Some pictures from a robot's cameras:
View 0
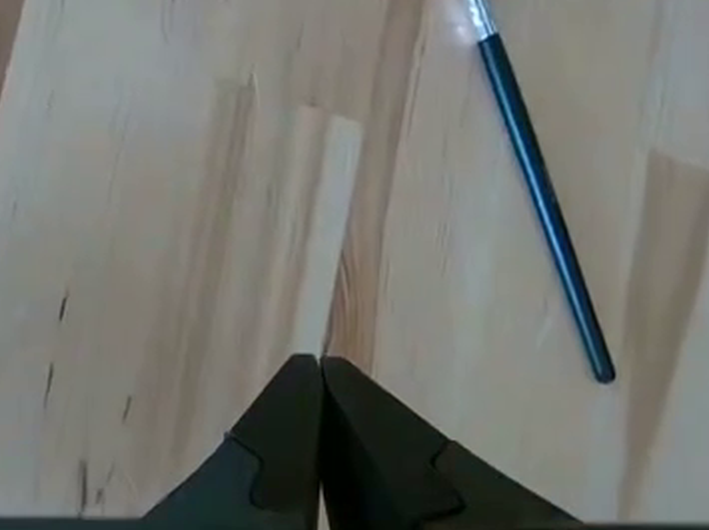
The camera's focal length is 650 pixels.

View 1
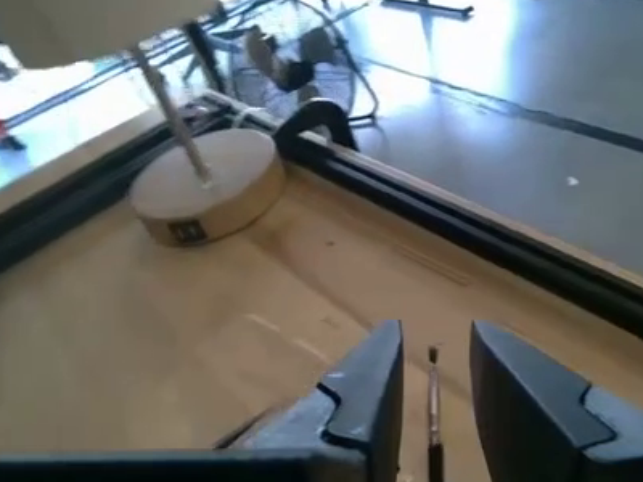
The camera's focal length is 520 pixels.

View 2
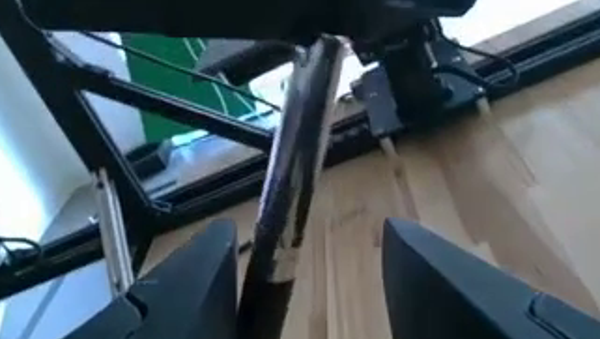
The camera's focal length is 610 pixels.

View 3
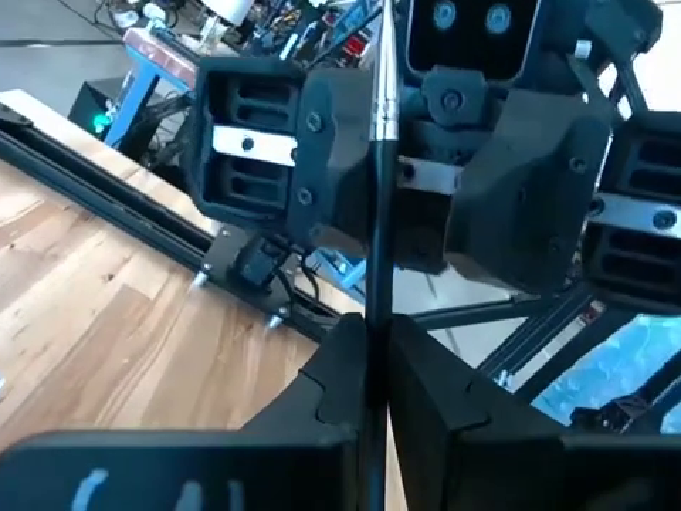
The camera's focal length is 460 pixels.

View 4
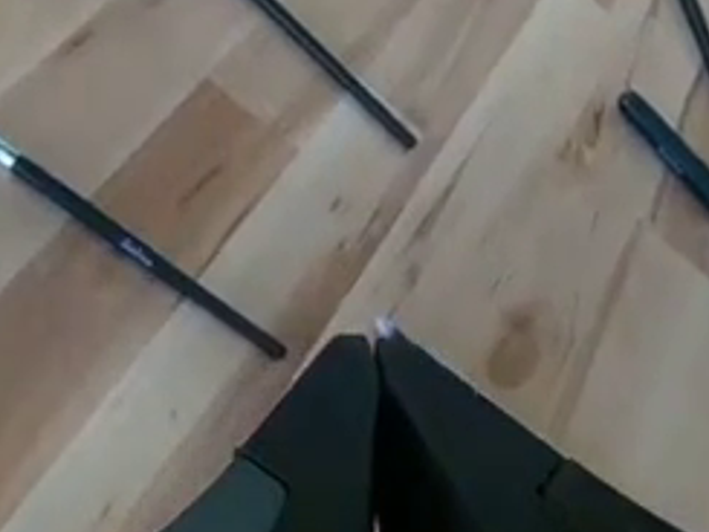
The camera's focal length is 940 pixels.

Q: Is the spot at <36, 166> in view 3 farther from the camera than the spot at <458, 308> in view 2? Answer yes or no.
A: yes
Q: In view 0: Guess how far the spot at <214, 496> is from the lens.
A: 0.059 m
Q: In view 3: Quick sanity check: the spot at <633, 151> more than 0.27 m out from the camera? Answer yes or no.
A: no
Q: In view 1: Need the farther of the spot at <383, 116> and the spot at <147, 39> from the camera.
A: the spot at <383, 116>
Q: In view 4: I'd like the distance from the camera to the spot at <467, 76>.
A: 0.401 m
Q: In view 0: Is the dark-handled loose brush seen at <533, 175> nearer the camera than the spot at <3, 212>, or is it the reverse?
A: the spot at <3, 212>
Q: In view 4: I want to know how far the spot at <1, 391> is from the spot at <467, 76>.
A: 0.234 m
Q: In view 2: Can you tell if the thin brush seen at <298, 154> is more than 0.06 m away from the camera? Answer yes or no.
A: yes
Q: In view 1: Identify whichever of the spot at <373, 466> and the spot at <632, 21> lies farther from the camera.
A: the spot at <632, 21>
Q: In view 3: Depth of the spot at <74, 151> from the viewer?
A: 0.576 m
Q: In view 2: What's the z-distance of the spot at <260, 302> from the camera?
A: 0.102 m
